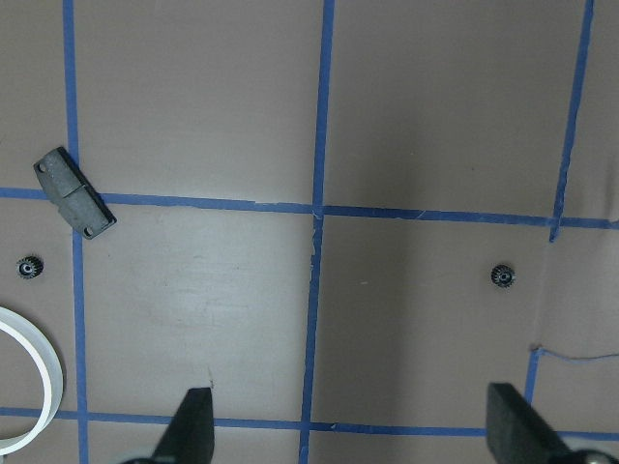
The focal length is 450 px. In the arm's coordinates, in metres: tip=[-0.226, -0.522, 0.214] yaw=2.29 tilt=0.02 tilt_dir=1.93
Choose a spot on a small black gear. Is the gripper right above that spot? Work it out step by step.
Small black gear: pixel (29, 266)
Spot straight below the gripper: (322, 264)
Error right in the picture ≈ -0.261 m
Error up in the picture ≈ 0.004 m
Picture right, in the arm's axes = (cos(yaw), sin(yaw)) = (cos(2.29), sin(2.29)) = (-0.659, 0.752)
Picture up, in the arm's axes = (-sin(yaw), cos(yaw)) = (-0.752, -0.659)
Move = error right × picture right + error up × picture up = -0.261 × (-0.659, 0.752) + 0.004 × (-0.752, -0.659) = (0.169, -0.199) m
New position = tip + move = (-0.226, -0.522) + (0.169, -0.199) = (-0.057, -0.721) m
Distance to move = √(0.169² + (-0.199)²) = 0.261 m
Lined up (within 0.02 m)? 0.261 ≥ 0.02, so no
